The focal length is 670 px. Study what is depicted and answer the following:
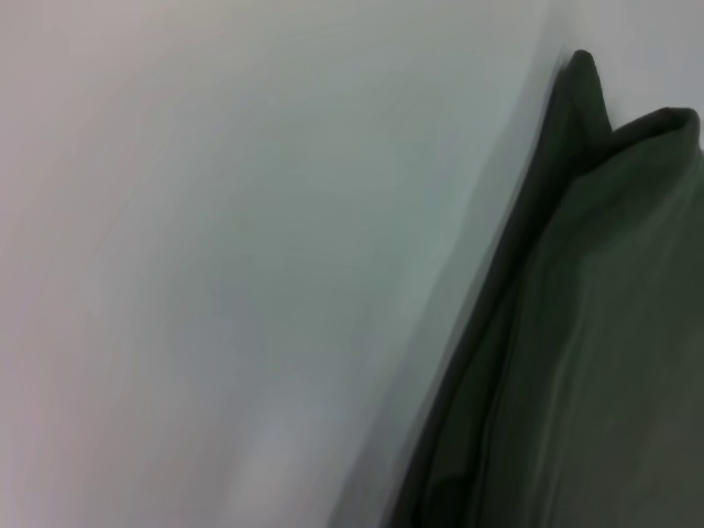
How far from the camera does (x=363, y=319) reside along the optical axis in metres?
0.176

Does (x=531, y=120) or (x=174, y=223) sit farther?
(x=531, y=120)

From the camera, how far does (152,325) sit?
131 millimetres

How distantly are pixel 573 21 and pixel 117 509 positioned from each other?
9.09 inches

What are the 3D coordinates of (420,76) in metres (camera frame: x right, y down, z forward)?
(0.022, -0.054, 0.190)

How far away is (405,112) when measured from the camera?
18.6cm

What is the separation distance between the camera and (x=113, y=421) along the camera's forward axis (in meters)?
0.125

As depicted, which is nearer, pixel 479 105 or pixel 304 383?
pixel 304 383

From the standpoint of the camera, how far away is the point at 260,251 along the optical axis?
0.491ft

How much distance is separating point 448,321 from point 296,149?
77 mm

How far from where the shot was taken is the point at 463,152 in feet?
0.679

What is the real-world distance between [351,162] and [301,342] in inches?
1.88

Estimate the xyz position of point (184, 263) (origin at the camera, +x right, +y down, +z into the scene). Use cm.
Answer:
(-3.2, -0.1, 13.5)

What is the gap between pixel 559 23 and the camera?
0.249 m

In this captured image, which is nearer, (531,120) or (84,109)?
(84,109)

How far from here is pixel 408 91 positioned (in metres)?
0.187

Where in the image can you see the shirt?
[594, 331]

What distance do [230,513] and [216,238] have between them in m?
0.059
